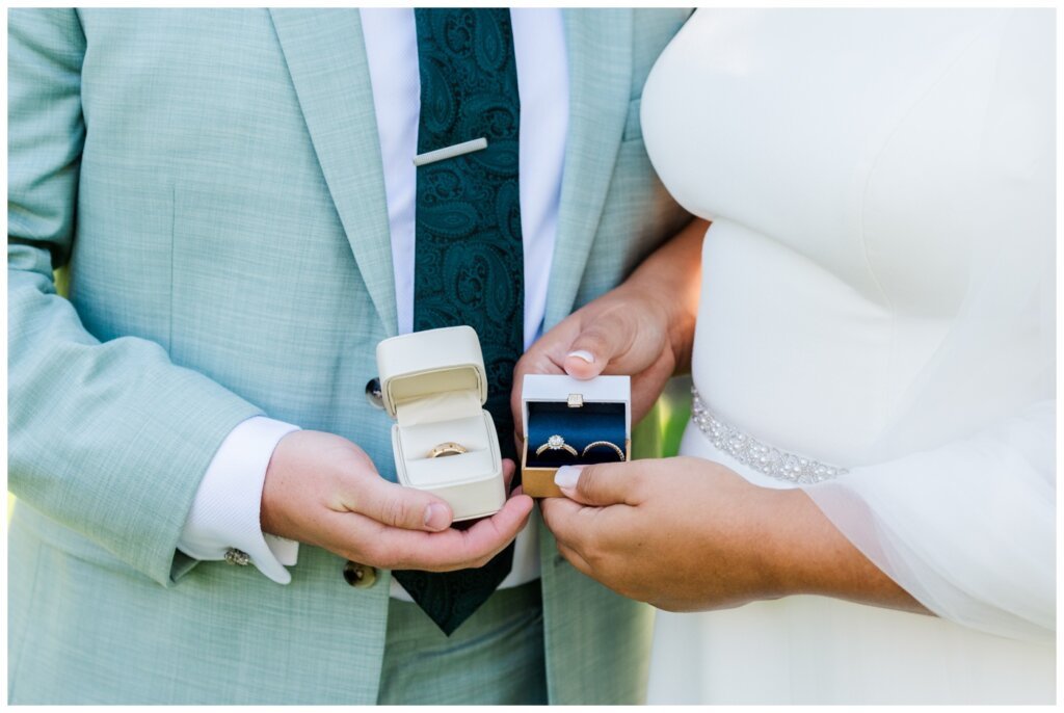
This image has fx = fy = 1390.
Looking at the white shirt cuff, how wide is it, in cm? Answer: 8.9
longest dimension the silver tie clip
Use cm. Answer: 4.8
